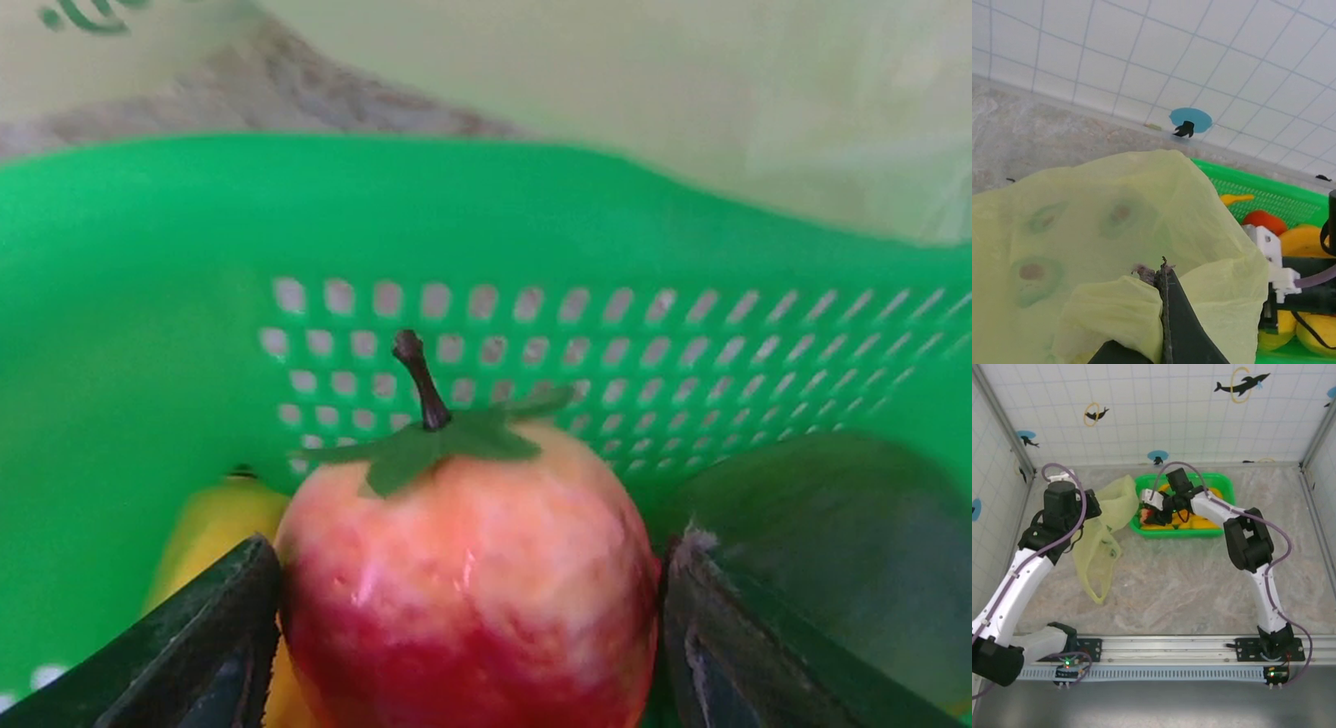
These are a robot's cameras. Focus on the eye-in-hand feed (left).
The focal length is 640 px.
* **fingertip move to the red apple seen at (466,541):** 0.1 cm left, 1.4 cm up, 0.8 cm back
